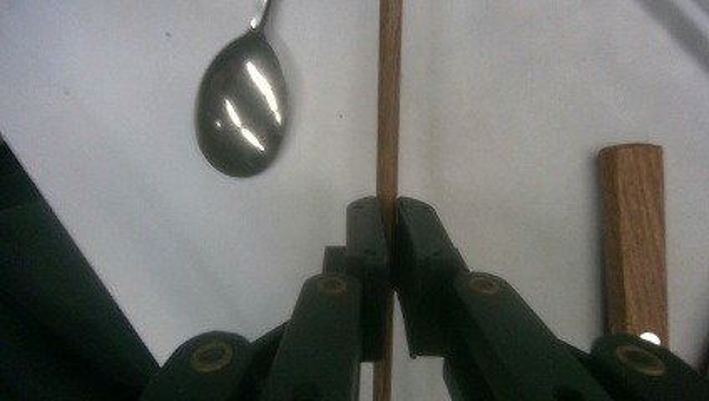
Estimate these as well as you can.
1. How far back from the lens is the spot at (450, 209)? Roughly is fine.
roughly 5 in
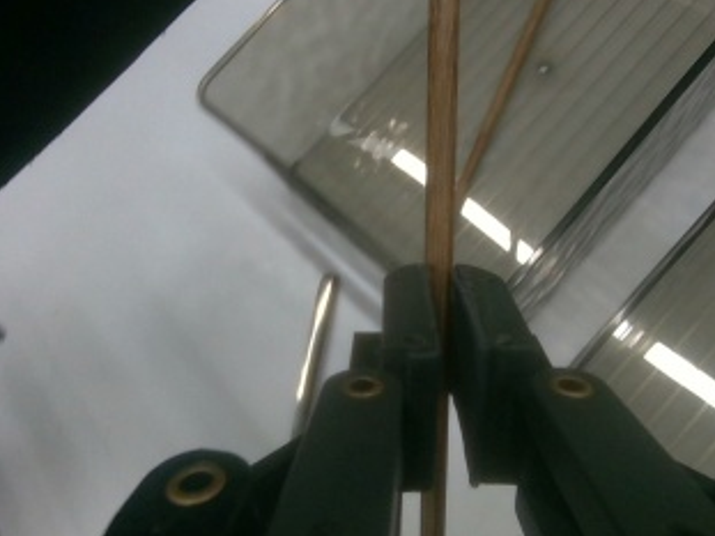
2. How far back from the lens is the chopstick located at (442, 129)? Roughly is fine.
roughly 3 in
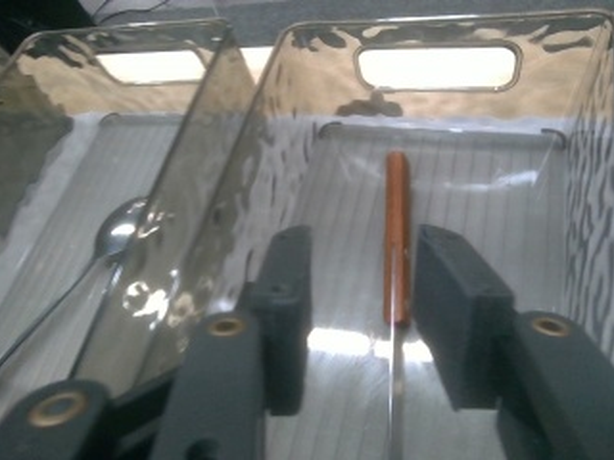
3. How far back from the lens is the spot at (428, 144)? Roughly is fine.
roughly 10 in
